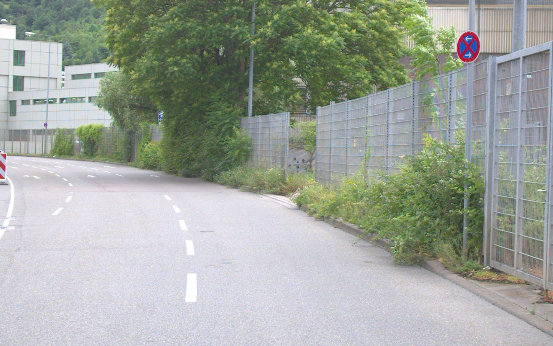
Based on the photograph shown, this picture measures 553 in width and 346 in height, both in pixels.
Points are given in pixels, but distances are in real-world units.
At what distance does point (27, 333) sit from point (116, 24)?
2017 inches

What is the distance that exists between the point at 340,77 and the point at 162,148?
1651 centimetres

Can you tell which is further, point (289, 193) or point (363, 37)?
point (363, 37)

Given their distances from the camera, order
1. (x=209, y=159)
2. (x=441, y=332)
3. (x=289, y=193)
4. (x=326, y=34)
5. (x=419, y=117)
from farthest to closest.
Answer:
(x=209, y=159), (x=326, y=34), (x=289, y=193), (x=419, y=117), (x=441, y=332)

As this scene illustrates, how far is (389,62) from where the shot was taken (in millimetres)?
52955

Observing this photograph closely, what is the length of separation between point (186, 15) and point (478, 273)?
1383 inches

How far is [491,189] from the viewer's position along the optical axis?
605 inches

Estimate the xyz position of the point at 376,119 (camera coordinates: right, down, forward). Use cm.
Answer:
(206, -110, 2526)

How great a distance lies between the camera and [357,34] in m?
49.0

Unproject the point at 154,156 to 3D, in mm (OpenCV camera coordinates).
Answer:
(-7243, -966, 73101)

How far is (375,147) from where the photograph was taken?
25299 mm

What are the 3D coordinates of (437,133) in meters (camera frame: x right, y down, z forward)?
(2.53, -0.62, 19.38)

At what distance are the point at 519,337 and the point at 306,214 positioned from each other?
18229mm

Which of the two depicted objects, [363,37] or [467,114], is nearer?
[467,114]

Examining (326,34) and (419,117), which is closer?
(419,117)

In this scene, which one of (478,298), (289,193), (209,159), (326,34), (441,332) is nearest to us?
(441,332)

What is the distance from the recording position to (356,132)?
2796 cm

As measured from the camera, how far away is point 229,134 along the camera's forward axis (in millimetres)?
49833

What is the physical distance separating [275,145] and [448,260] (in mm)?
27707

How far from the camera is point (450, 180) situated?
1672cm

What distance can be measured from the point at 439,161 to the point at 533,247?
13.9 ft

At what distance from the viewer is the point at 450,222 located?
16.6 metres

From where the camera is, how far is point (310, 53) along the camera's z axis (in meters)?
53.0
